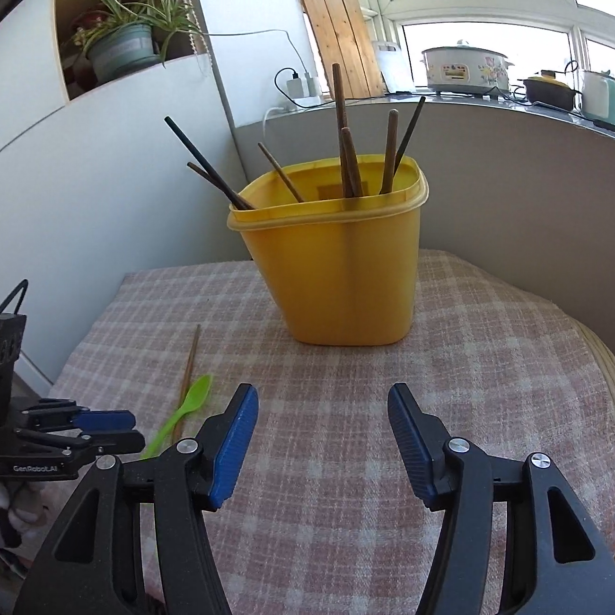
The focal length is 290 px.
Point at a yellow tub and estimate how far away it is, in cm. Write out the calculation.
Pixel: (336, 265)
Opposite edges: (248, 248), (418, 250)
Span in the image = √((418 − 248)² + (250 − 248)²) = 170 px
True span ≈ 11.6 cm
Depth = focal length × true span ÷ span in the image = 290 × 11.6 ÷ 170 = 19.8 cm
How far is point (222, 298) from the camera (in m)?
0.345
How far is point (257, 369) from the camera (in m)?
0.255
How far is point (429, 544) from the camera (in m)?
0.124
